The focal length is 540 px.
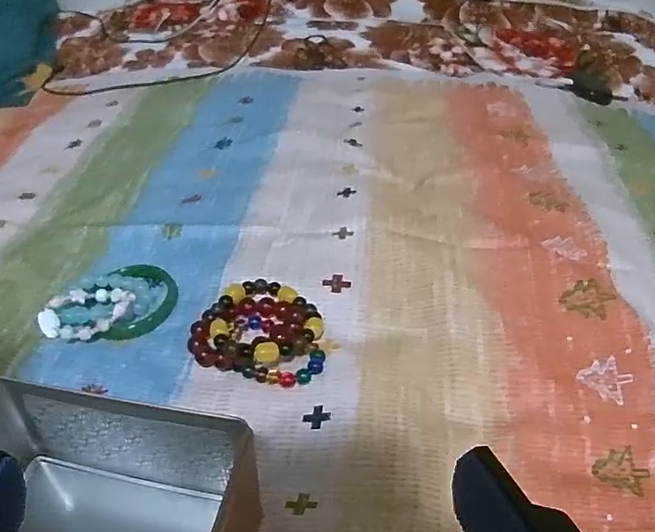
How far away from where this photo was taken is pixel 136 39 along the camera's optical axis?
2.913 feet

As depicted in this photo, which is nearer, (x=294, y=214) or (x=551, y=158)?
(x=294, y=214)

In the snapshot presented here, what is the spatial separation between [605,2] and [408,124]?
0.663m

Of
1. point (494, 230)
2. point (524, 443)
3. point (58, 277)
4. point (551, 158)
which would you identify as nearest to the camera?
point (524, 443)

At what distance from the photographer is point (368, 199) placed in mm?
472

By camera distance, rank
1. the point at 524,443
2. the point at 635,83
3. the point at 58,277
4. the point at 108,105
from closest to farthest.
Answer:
the point at 524,443
the point at 58,277
the point at 108,105
the point at 635,83

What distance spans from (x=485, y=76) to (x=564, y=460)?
0.624m

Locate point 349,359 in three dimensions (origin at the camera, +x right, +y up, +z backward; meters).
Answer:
(0.014, -0.057, -0.331)

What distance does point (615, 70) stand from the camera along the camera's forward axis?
762mm

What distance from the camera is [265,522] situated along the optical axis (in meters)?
0.243

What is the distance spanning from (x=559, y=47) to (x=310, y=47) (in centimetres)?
41.5

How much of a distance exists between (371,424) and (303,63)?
0.638 metres

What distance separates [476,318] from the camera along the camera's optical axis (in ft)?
1.166

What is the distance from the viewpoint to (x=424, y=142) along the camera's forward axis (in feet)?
1.859

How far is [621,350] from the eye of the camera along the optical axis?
0.334m

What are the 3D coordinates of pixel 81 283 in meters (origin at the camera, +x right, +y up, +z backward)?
(-0.189, -0.012, -0.389)

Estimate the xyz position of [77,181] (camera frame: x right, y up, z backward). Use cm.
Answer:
(-25.7, 9.3, -51.9)

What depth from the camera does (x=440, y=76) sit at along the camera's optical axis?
0.743 metres

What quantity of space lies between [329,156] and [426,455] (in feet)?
1.119

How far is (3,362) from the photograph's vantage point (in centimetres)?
32.0

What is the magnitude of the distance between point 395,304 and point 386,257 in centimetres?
5.0

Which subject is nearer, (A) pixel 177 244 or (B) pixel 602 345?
(B) pixel 602 345

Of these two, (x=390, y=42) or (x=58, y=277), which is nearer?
(x=58, y=277)
